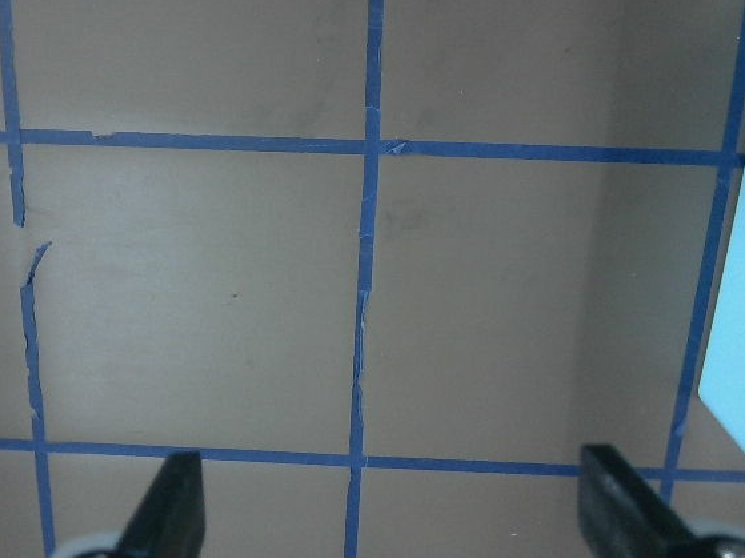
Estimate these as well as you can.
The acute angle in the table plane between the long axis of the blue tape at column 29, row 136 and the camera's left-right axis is 2 deg.
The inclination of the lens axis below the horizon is 73 deg.
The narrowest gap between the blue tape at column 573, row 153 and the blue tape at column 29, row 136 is 13 mm.
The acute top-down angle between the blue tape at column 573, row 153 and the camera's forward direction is 86 deg.
